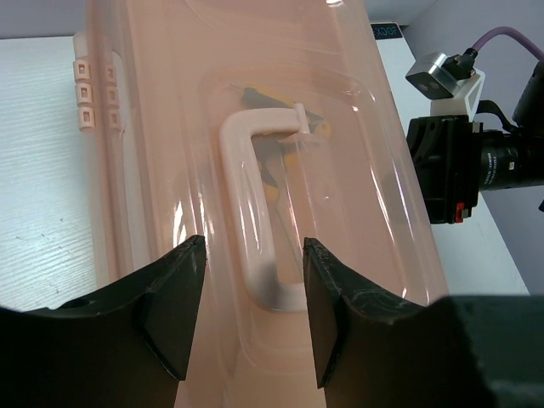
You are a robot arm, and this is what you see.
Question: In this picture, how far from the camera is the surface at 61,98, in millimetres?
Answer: 345 mm.

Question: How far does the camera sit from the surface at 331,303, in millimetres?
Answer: 80 mm.

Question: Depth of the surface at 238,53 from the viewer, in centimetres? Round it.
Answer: 21 cm.

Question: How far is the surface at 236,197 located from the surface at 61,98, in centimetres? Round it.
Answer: 29 cm.

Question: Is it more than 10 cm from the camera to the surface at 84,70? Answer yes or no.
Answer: Yes.

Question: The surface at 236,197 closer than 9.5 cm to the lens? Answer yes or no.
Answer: No.

